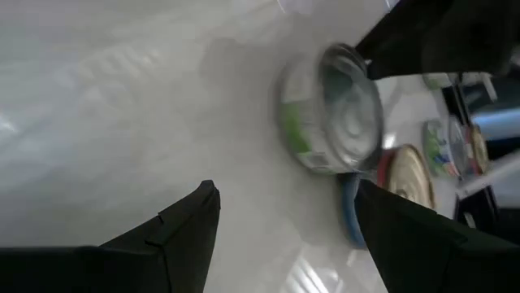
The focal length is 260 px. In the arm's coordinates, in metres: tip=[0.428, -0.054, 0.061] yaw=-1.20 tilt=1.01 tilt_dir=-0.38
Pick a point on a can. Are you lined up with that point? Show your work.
Can: pixel (331, 108)
Going straight down, the gripper lands at: (226, 202)
Offset right in the image ≈ 0.044 m
Offset up in the image ≈ 0.056 m
Image right, in the arm's axes = (cos(yaw), sin(yaw)) = (cos(-1.20), sin(-1.20)) = (0.362, -0.932)
Image up, in the arm's axes = (-sin(yaw), cos(yaw)) = (0.932, 0.362)
Move = offset right * image right + offset up * image up = 0.044 * (0.362, -0.932) + 0.056 * (0.932, 0.362) = (0.068, -0.021) m
New position = tip + move = (0.428, -0.054) + (0.068, -0.021) = (0.496, -0.075) m
Distance to move = sqrt(0.068^2 + (-0.021)^2) = 0.071 m
Lined up (within 0.02 m)? 0.071 >= 0.02, so no
